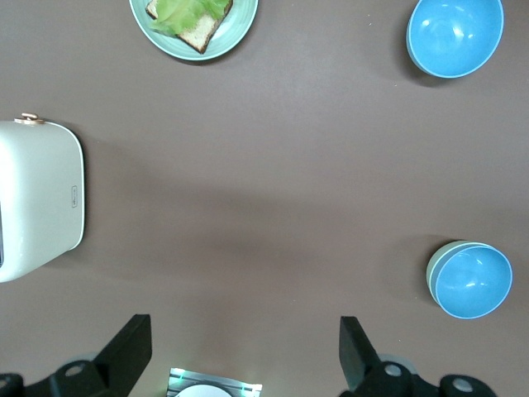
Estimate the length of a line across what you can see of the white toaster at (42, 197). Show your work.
Physical size ≈ 23.5 cm
Edges: (42, 120), (42, 265)
Apparent size = 265 − 120 = 145 px
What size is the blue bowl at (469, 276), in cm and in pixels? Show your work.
Physical size ≈ 14.0 cm
Edges: (427, 280), (512, 280)
Apparent size = 512 − 427 = 85 px
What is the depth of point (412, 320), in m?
0.635
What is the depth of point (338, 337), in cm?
64.6
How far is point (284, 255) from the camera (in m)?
0.605
